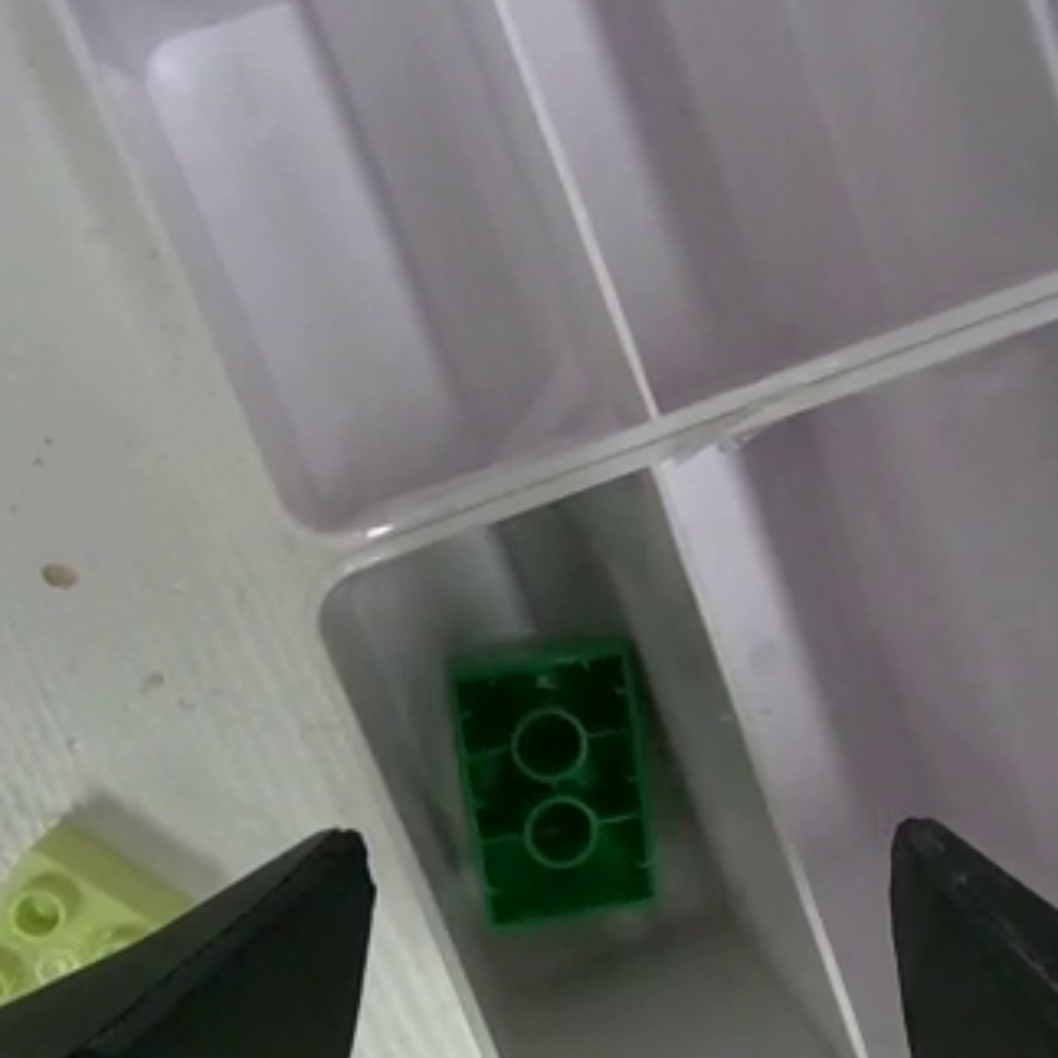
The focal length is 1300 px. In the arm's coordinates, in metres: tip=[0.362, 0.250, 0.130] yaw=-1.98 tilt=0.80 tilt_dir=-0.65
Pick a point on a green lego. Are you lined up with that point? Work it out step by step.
Green lego: pixel (548, 722)
Going straight down, the gripper lands at: (537, 758)
Offset right in the picture ≈ 0.003 m
Offset up in the picture ≈ 0.006 m
Picture right, in the arm's axes = (cos(yaw), sin(yaw)) = (cos(-1.98), sin(-1.98)) = (-0.398, -0.917)
Picture up, in the arm's axes = (-sin(yaw), cos(yaw)) = (0.917, -0.398)
Move = offset right × picture right + offset up × picture up = 0.003 × (-0.398, -0.917) + 0.006 × (0.917, -0.398) = (0.004, -0.005) m
New position = tip + move = (0.362, 0.250) + (0.004, -0.005) = (0.366, 0.245) m
Distance to move = √(0.004² + (-0.005)²) = 0.006 m
Lined up (within 0.02 m)? 0.006 < 0.02, so yes
